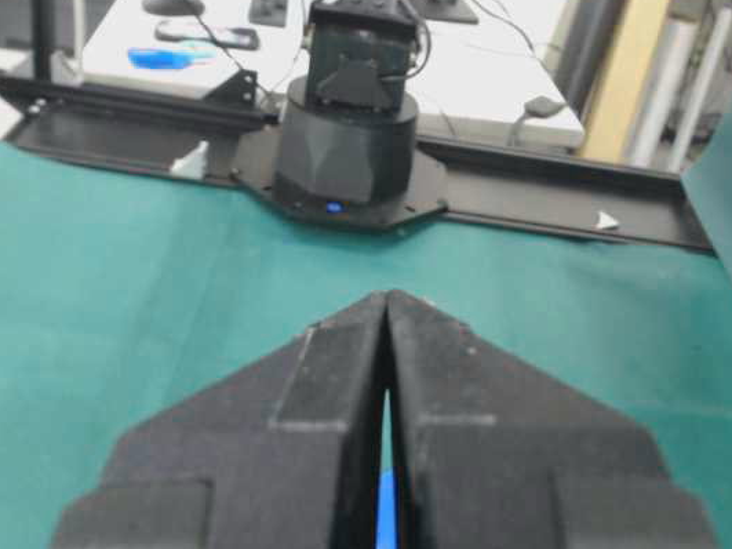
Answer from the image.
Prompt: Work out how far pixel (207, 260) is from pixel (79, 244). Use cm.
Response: Approximately 9.5 centimetres.

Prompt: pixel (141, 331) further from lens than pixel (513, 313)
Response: No

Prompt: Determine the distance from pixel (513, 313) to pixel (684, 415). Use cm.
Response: Looks like 14.7 centimetres.

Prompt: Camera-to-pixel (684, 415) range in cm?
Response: I'd estimate 61.5 centimetres.

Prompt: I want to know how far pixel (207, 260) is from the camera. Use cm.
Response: Close to 68.9 centimetres.

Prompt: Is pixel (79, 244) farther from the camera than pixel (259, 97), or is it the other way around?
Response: Pixel (259, 97) is the farther one.

